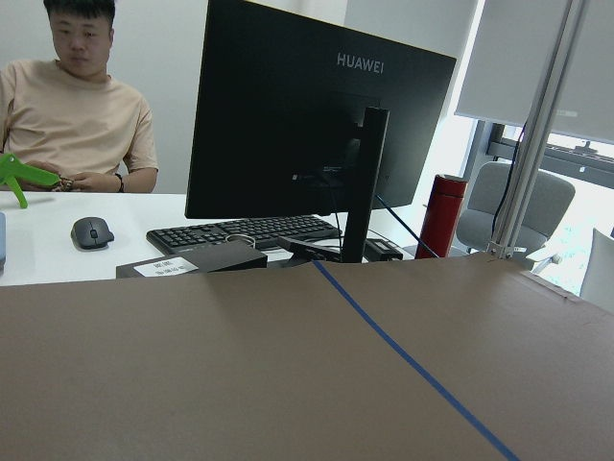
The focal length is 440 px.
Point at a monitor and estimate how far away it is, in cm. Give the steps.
Pixel: (317, 124)
Opposite edges: (311, 214), (332, 24)
Apparent size = √((332 − 311)² + (214 − 24)²) = 191 px
Physical size ≈ 31.4 cm
Distance = focal length × physical size / apparent size = 440 × 31.4 / 191 = 72.3 cm
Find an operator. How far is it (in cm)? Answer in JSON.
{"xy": [78, 107], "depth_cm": 140.3}
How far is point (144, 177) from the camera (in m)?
1.54
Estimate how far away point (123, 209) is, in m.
1.05
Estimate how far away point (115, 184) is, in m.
1.38
